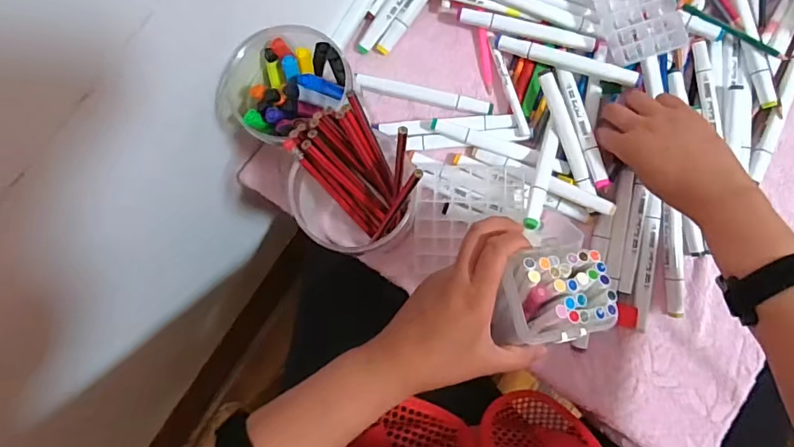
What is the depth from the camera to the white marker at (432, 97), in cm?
50.7
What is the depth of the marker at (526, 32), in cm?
51.2
